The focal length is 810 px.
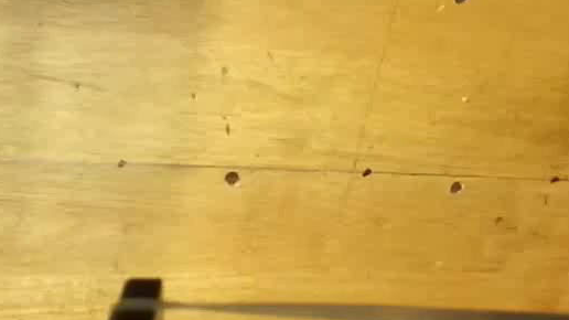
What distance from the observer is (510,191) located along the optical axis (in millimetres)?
570

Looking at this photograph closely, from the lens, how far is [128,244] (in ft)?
1.607

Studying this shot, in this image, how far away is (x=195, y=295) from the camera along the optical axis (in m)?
0.524

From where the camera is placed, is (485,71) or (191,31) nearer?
(191,31)

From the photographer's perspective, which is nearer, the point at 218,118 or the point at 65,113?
the point at 65,113

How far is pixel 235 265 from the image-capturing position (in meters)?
0.523

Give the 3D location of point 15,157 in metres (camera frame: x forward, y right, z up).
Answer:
(0.442, -0.150, 0.002)

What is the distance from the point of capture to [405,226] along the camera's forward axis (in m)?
0.555

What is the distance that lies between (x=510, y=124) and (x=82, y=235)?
285 millimetres

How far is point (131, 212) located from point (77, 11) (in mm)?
126

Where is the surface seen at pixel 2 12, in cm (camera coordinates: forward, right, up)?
(40.7, -14.4, 7.5)

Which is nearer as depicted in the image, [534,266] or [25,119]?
[25,119]

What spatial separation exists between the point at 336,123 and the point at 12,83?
7.61 inches

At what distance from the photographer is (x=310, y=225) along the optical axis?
1.735 ft

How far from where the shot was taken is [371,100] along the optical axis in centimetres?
50.1

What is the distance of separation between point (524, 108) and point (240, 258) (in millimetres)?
209

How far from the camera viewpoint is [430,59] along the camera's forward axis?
50.3 cm
